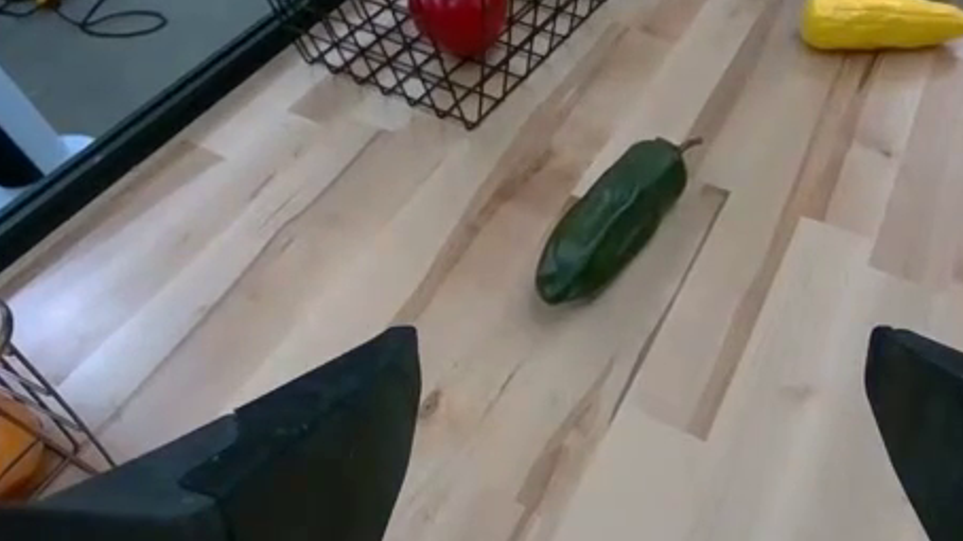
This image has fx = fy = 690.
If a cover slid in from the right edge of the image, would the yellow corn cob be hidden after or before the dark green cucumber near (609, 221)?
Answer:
before
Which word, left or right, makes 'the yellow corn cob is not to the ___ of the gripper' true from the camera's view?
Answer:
left
